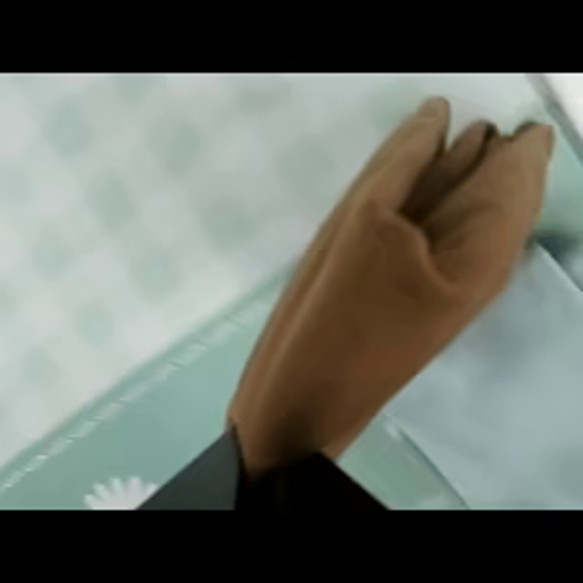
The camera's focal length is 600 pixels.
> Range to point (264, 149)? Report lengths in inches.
19.3 in, roughly.
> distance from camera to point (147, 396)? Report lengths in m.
Roughly 0.584 m.
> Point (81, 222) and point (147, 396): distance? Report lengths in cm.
~17.7 cm
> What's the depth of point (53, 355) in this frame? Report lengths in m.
Close to 0.594 m.
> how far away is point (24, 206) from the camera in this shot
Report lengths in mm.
566 mm, roughly.
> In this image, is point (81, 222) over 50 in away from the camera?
No
